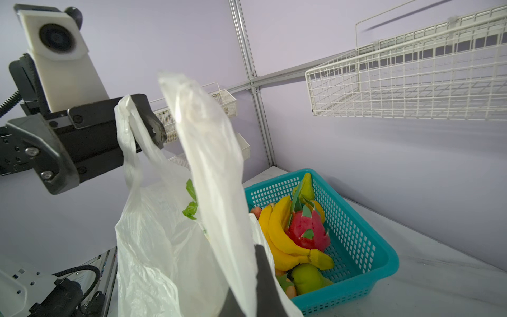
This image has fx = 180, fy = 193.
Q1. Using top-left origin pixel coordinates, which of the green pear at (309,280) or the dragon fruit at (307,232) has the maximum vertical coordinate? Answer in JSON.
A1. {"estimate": "the green pear"}

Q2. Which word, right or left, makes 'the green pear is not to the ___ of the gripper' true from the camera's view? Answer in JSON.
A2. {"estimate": "left"}

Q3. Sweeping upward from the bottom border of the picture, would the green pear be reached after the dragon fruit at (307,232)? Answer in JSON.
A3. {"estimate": "no"}

